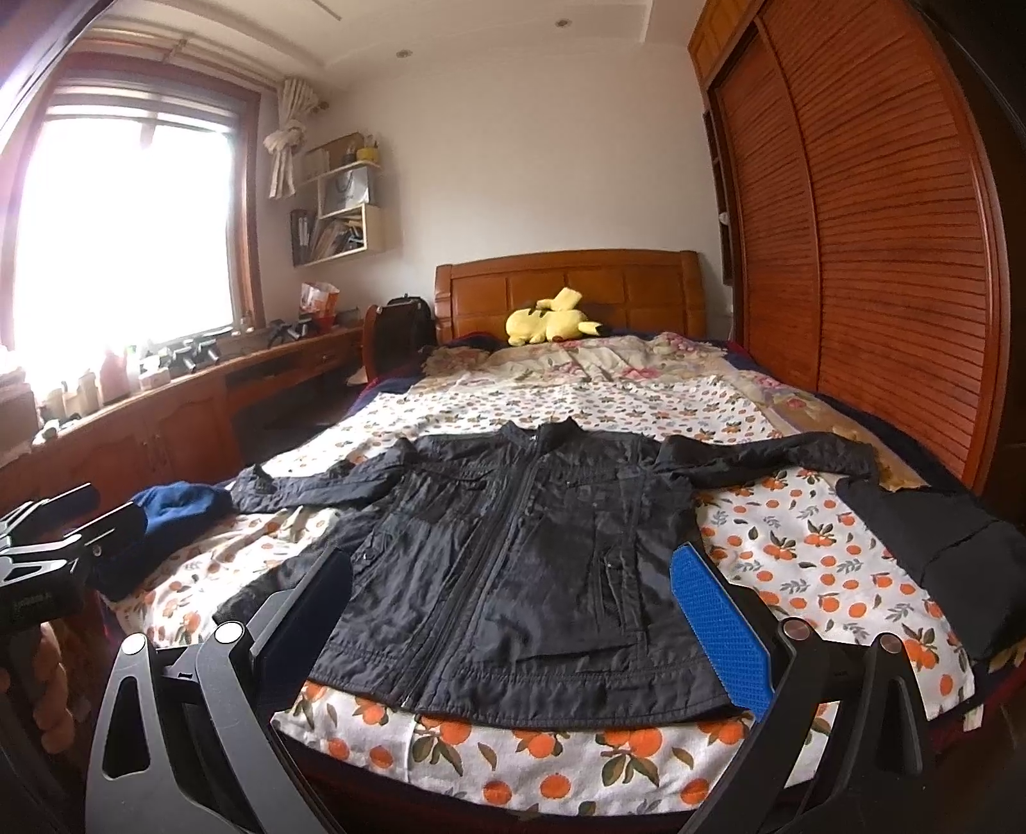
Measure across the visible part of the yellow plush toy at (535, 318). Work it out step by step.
Physical size ≈ 38.0 cm
Edges: (505, 323), (581, 311)
Apparent size = sqrt((581 - 505)^2 + (323 - 311)^2) = 77 px
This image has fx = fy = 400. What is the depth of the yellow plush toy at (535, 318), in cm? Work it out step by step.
Depth = focal length * physical size / apparent size = 400 * 38.0 / 77 = 197.4 cm
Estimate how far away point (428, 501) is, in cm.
62.4
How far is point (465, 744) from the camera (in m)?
0.224
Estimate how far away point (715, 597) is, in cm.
8.1
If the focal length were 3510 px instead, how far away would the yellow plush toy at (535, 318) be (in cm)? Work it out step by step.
Depth = focal length * physical size / apparent size = 3510 * 38.0 / 77 = 1732.2 cm
